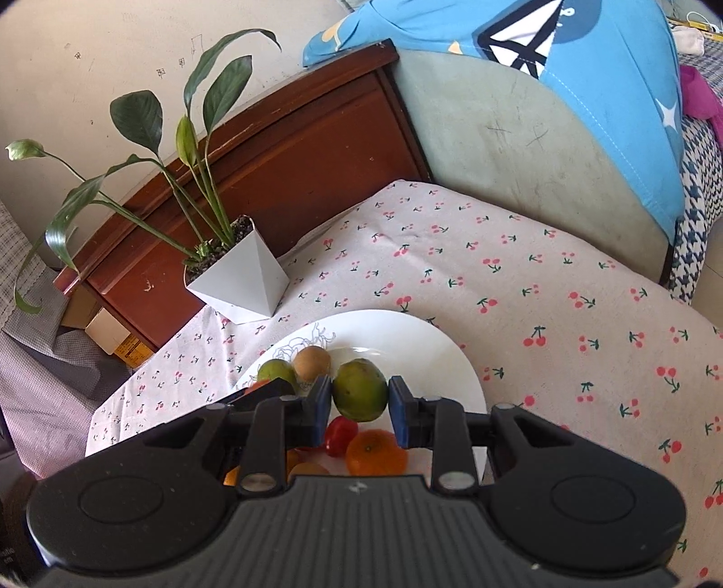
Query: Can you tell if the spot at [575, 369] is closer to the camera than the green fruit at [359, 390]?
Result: No
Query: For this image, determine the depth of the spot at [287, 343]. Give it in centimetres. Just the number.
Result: 26.9
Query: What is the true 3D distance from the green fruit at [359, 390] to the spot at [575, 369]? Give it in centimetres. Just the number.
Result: 12.5
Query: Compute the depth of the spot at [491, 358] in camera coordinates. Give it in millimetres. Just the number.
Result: 192
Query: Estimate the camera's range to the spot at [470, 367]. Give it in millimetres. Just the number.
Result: 180
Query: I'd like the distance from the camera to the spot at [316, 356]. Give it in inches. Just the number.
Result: 8.9
